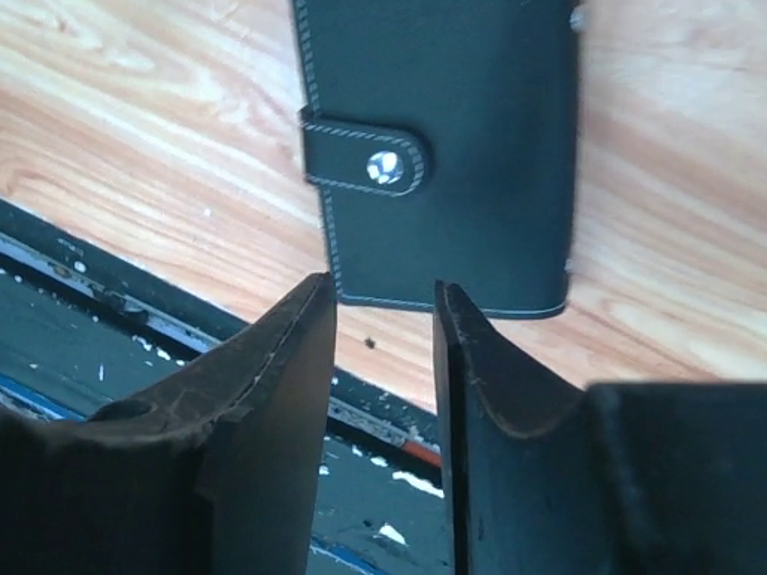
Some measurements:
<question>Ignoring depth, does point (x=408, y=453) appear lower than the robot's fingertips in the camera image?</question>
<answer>Yes.</answer>
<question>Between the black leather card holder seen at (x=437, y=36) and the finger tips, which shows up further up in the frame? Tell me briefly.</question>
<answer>The black leather card holder seen at (x=437, y=36) is further up in the frame.</answer>
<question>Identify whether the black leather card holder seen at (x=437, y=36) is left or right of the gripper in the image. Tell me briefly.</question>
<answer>Right for the black leather card holder seen at (x=437, y=36).</answer>
